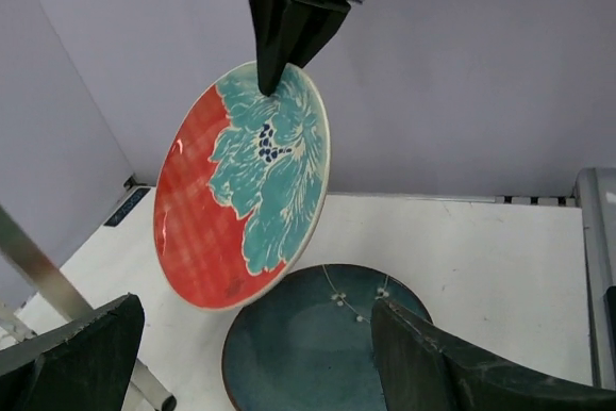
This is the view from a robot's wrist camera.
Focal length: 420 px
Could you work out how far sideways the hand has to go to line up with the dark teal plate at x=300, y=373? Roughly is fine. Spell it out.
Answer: Thirty-six millimetres right
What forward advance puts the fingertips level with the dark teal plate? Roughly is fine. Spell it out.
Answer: Ninety-six millimetres
